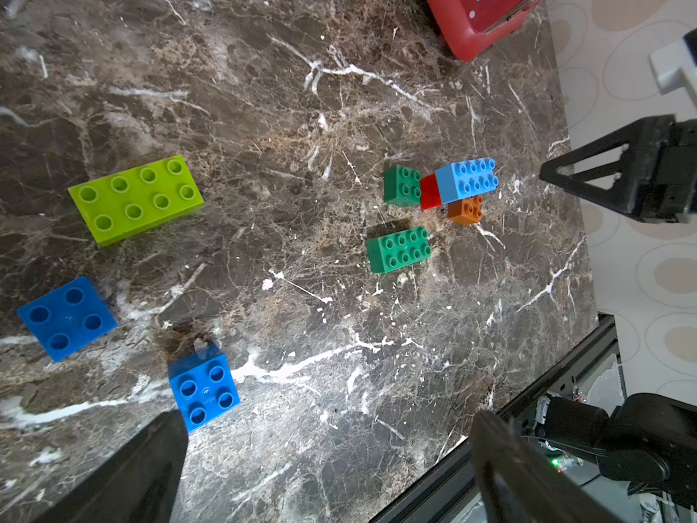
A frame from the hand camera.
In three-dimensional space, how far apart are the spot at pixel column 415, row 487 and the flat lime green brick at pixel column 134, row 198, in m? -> 0.346 m.
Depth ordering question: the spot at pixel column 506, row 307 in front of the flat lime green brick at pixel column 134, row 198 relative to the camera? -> No.
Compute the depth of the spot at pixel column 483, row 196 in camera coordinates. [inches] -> 16.0 in.
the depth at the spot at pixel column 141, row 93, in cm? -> 18.7 cm.
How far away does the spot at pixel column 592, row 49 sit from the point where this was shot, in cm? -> 57.5 cm.
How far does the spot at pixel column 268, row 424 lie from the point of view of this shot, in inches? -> 8.8 in.
